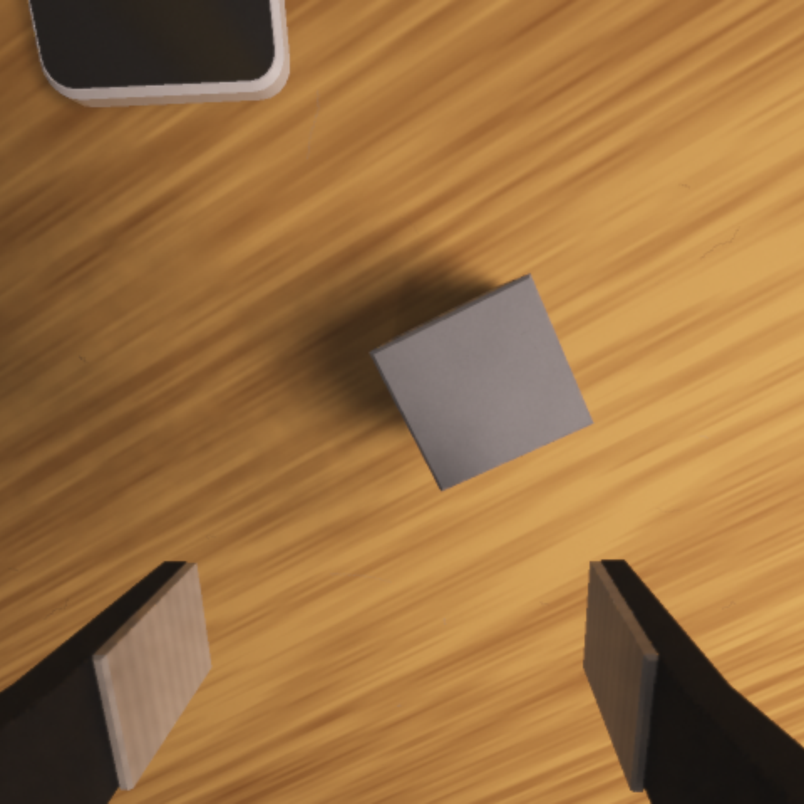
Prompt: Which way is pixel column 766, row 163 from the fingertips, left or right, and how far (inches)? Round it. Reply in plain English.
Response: To line the gripper up with pixel column 766, row 163, it needs to move 4 inches to the right.

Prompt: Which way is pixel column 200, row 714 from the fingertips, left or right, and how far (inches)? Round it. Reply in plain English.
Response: To line the gripper up with pixel column 200, row 714, it needs to move 4 inches to the left.

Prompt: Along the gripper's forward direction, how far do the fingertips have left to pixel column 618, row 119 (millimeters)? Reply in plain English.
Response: To be level with pixel column 618, row 119, the gripper must still advance 74 millimeters.

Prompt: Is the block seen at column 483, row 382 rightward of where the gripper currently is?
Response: Yes

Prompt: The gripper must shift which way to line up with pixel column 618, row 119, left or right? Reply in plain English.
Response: With respect to the fingers, pixel column 618, row 119 is located on the right.

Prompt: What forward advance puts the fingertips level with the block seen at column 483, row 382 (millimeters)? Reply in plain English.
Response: For the fingertips to be even with the block seen at column 483, row 382, the arm must advance 27 millimeters.

